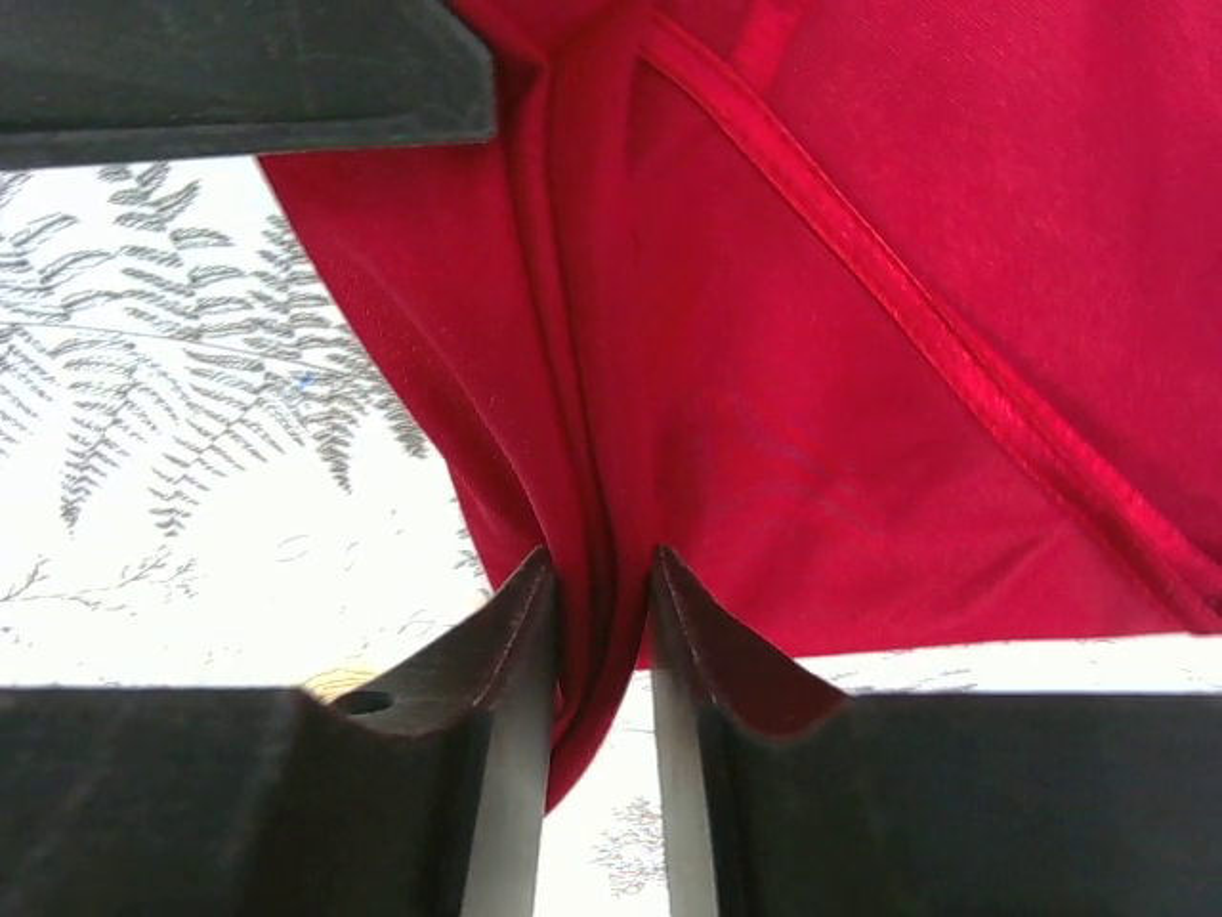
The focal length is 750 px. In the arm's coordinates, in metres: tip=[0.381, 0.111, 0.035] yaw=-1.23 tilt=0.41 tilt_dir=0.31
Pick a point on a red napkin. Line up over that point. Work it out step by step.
Red napkin: pixel (825, 297)
Where the gripper would land: (604, 546)
Error right in the image: about 0.044 m
Error up in the image: about 0.048 m
Image right, in the arm's axes = (cos(yaw), sin(yaw)) = (cos(-1.23), sin(-1.23)) = (0.334, -0.942)
Image up, in the arm's axes = (-sin(yaw), cos(yaw)) = (0.942, 0.334)
Move = error right * image right + error up * image up = 0.044 * (0.334, -0.942) + 0.048 * (0.942, 0.334) = (0.060, -0.025) m
Target = tip + move = (0.381, 0.111) + (0.060, -0.025) = (0.441, 0.086) m
Distance to move = sqrt(0.060^2 + (-0.025)^2) = 0.065 m
Already lined up (within 0.02 m)? 0.065 >= 0.02, so no
